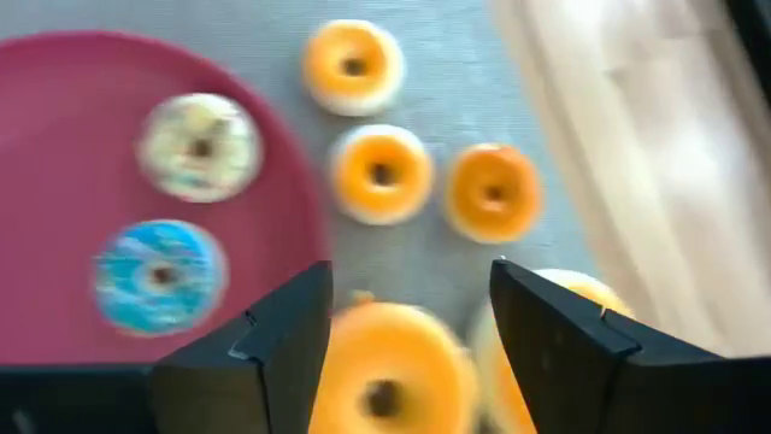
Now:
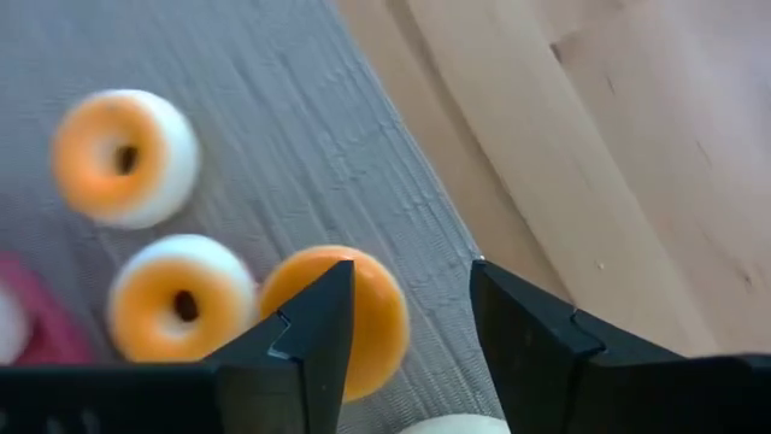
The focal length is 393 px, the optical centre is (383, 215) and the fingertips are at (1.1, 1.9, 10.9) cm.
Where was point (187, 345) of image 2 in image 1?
[383, 201]
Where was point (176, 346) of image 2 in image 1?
[374, 201]
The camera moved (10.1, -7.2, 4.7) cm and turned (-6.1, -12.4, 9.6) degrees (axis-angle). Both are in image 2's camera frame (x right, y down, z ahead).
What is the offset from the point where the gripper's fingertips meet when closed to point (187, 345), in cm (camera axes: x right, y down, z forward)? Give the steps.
In image 1: (383, 201)
Lens distortion: small
Corrected for the turn = (383, 201) rotated by (6.1, 12.4, -9.6) degrees = (463, 151)
Disparity in x = 463 - 187 = 276 px
Pixels from centre = 463 - 383 = 80 px
Depth = (focal length * move right - pixels from centre * move ahead) / disparity = (393 * 10.1 - 80 * 4.7) / 276 = (3969.3 - 376) / 276 = 3593.3 / 276 = 13.0 cm
Right of the camera = (x - centre x) * depth / focal length = (187 - 383) * 13.0 / 393 = -6.5 cm
Down from the camera = (y - centre y) * depth / focal length = (345 - 215) * 13.0 / 393 = 4.3 cm
From the fingertips = (right, down, depth) - fingertips = (-6.5, 4.3, 13.0) - (1.1, 1.9, 10.9) = (-7.6, 2.4, 2.1) cm
Would closing now pinch that exact spot? no
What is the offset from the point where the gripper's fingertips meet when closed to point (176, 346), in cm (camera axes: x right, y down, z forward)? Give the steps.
In image 1: (374, 201)
Lens distortion: small
Corrected for the turn = (374, 201) rotated by (6.1, 12.4, -9.6) degrees = (454, 153)
Disparity in x = 454 - 176 = 278 px
Pixels from centre = 454 - 383 = 71 px
Depth = (focal length * move right - pixels from centre * move ahead) / disparity = (393 * 10.1 - 71 * 4.7) / 278 = (3969.3 - 333.7) / 278 = 3635.6 / 278 = 13.1 cm
Right of the camera = (x - centre x) * depth / focal length = (176 - 383) * 13.1 / 393 = -6.9 cm
Down from the camera = (y - centre y) * depth / focal length = (346 - 215) * 13.1 / 393 = 4.4 cm
From the fingertips = (right, down, depth) - fingertips = (-6.9, 4.4, 13.1) - (1.1, 1.9, 10.9) = (-8.0, 2.5, 2.2) cm
Would closing now pinch that exact spot? no
